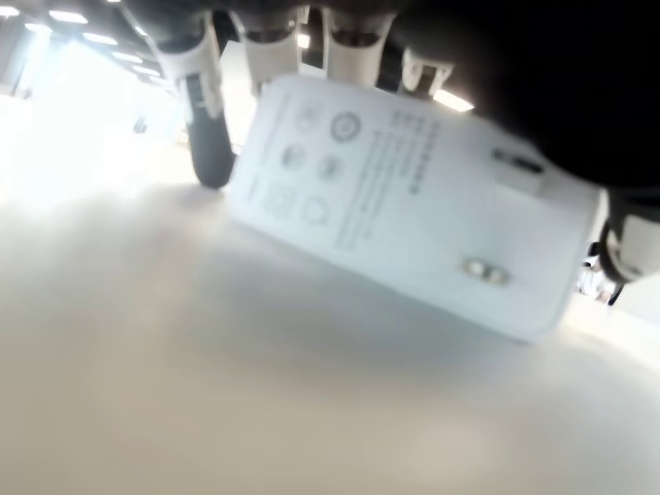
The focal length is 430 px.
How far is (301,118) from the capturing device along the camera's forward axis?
0.09 m

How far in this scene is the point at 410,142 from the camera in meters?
0.08

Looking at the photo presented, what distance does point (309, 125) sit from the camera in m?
0.09

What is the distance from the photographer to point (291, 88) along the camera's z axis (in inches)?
3.47

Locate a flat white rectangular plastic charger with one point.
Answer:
(414, 211)

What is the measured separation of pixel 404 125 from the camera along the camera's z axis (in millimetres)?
79

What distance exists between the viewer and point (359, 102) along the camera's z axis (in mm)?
83

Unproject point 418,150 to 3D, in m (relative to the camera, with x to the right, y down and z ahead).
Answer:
(0.017, -0.020, 0.078)

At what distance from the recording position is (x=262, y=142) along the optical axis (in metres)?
0.09

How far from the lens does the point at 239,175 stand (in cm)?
9.1
